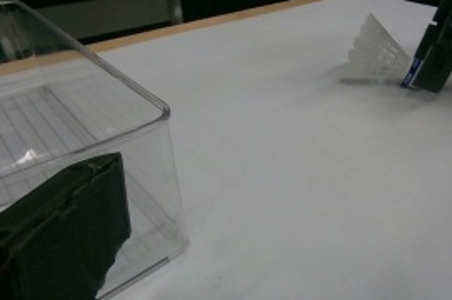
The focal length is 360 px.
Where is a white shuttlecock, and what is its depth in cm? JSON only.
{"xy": [379, 59], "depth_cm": 34.2}
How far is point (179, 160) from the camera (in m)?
0.247
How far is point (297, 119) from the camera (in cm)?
29.4
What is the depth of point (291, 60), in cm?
39.4
